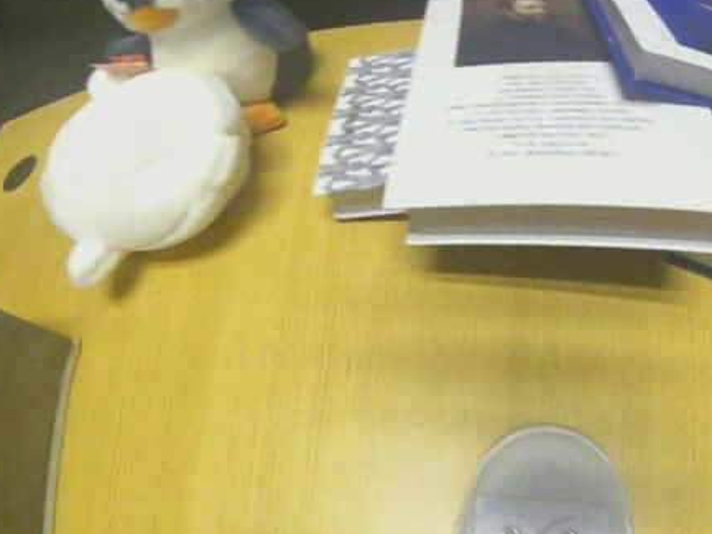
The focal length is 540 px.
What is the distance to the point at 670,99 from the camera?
22.9cm

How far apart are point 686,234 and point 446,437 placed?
0.180m

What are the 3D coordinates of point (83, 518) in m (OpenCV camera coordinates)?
(-0.201, 0.192, 0.311)

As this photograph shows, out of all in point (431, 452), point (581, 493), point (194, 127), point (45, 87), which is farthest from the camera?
point (45, 87)

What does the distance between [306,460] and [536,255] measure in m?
0.204

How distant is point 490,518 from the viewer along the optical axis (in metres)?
0.212

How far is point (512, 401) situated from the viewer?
28.5 cm

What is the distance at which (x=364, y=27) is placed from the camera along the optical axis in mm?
531

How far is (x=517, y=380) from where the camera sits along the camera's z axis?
29.1 cm

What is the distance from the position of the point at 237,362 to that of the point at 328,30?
43.0 centimetres

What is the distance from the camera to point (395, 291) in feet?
1.122

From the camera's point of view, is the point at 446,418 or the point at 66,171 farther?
the point at 66,171

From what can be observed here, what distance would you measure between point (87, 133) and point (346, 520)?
339mm

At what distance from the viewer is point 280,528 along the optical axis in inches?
10.83

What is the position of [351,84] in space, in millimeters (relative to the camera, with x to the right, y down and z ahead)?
(-4, -168, 404)

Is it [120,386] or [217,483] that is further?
[120,386]

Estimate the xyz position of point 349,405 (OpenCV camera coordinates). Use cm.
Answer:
(-0.4, 9.3, 30.8)

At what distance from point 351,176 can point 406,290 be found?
89 millimetres

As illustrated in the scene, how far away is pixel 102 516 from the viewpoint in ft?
1.009

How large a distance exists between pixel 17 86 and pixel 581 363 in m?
0.850

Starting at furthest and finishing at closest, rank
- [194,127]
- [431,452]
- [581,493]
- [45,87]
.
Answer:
[45,87] → [194,127] → [431,452] → [581,493]

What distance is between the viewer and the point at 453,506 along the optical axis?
0.259 m

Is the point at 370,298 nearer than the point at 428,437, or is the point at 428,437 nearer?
the point at 428,437
